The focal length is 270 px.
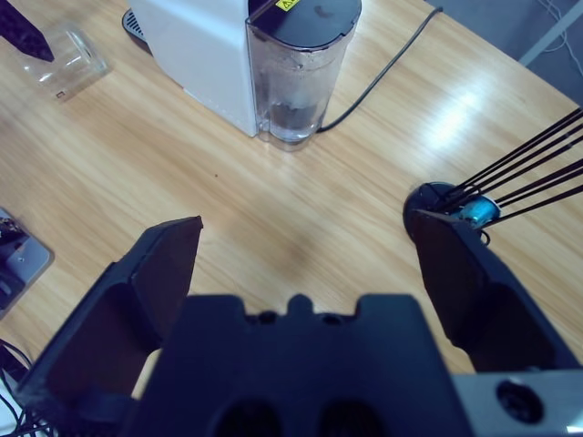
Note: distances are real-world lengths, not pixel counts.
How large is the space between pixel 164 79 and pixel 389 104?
13.26 inches

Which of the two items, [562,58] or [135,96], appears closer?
[135,96]

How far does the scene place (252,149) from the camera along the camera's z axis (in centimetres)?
37.7

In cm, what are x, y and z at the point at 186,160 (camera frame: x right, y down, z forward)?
(-15.1, -9.5, 36.3)

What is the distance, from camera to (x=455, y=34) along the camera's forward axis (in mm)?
468

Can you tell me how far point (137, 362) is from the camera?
79 millimetres

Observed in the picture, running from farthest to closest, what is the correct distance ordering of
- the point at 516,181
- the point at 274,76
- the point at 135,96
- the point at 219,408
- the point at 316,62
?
the point at 516,181 → the point at 135,96 → the point at 274,76 → the point at 316,62 → the point at 219,408

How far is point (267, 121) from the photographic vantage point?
33.7 cm

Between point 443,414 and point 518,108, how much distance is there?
577 millimetres

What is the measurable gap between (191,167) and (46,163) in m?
0.18

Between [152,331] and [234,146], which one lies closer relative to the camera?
[152,331]

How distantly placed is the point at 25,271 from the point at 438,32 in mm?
702

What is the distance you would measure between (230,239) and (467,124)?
1.321 ft

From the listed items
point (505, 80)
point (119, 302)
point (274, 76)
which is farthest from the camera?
point (505, 80)

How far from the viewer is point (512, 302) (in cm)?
6.7

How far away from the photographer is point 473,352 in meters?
0.08

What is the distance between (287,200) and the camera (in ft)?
1.19

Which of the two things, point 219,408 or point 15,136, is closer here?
point 219,408

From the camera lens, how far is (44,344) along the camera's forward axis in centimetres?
29.3

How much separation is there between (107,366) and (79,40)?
49.0 cm

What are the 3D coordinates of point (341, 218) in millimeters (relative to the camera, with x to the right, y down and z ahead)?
(57, -18, 365)

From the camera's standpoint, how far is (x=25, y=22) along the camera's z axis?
0.840 ft

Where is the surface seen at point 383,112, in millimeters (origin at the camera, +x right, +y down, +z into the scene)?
(128, -182, 413)
